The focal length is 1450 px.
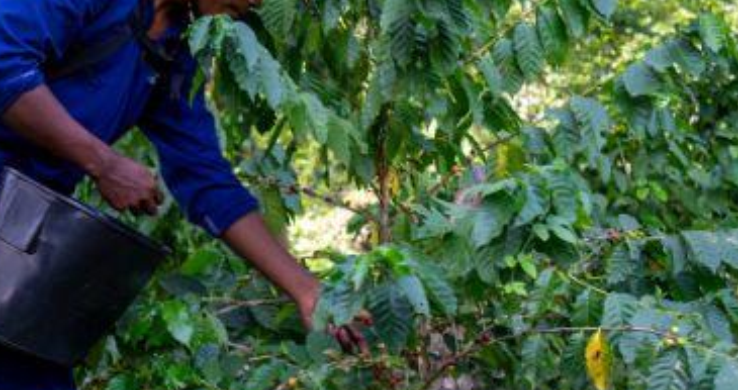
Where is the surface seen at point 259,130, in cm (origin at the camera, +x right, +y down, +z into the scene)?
(-24, -14, 315)

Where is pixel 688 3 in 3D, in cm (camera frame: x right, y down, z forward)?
(176, -106, 811)

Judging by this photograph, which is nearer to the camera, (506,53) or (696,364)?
(696,364)

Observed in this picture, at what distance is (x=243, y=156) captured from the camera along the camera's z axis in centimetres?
380

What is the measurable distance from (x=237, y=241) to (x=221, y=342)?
254mm

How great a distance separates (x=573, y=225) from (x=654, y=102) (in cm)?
82

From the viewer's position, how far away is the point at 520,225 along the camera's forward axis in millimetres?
2546

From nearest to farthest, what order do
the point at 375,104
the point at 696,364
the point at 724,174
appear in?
1. the point at 696,364
2. the point at 375,104
3. the point at 724,174

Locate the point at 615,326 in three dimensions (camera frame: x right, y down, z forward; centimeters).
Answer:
(42, 23, 255)

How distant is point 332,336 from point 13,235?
678 millimetres

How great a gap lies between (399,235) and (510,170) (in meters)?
0.29

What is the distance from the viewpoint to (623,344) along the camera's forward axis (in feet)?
8.19

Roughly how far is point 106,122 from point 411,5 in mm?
659

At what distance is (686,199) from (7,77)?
261 centimetres

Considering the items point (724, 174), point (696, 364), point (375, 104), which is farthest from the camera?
point (724, 174)

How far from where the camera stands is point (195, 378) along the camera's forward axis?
277 cm

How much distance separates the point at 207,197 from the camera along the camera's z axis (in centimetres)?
310

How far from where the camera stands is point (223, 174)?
123 inches

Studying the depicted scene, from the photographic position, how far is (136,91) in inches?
118

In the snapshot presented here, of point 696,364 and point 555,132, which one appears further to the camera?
point 555,132

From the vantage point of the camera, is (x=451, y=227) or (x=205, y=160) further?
(x=205, y=160)

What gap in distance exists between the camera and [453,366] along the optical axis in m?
3.37

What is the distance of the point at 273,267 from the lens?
302cm
